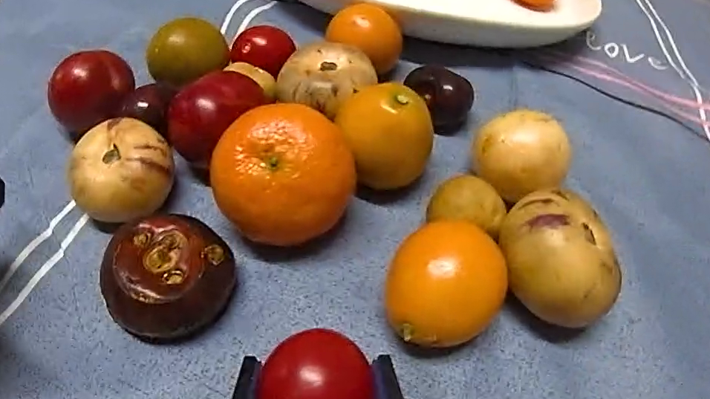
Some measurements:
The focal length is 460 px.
Please state which is smaller in reality, the dark brown fruit near (167, 274) or the red tomato near (316, 391). Answer: The red tomato.
In the robot's view, is the orange near (282, 166) narrower than 30 mm? Answer: No.
Given the location of the dark brown fruit near (167, 274), what camera-frame translation (left/right, up/down, forward/back) would bring the orange near (282, 166) to it? Answer: 34 mm left, 31 mm down and 0 mm back.
